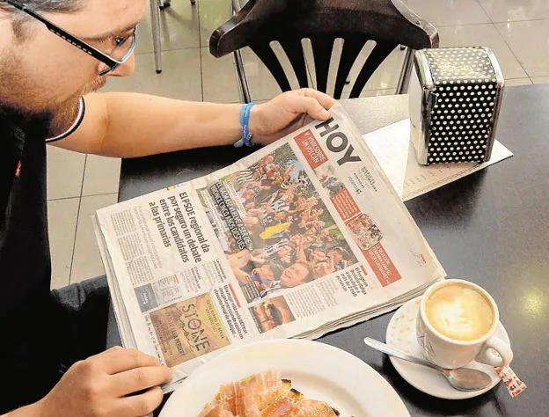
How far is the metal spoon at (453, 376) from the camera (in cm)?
65.5
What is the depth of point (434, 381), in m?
0.682
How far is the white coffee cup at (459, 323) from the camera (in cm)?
63.8
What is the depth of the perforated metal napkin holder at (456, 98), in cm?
87.5
